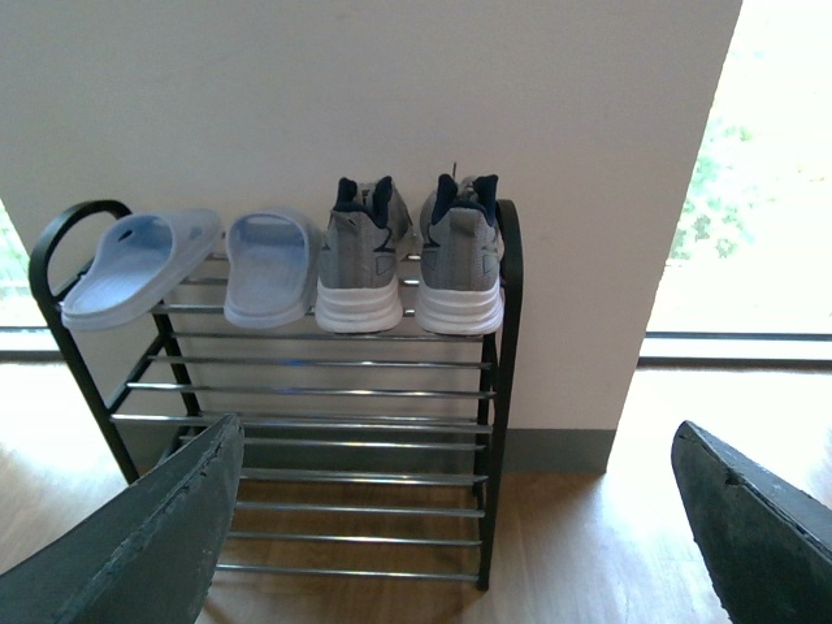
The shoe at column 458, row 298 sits 33 centimetres from the gripper's fingertips.
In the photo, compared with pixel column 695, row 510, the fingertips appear higher.
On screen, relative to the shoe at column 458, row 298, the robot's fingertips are lower.
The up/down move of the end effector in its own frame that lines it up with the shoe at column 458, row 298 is 13 centimetres down.
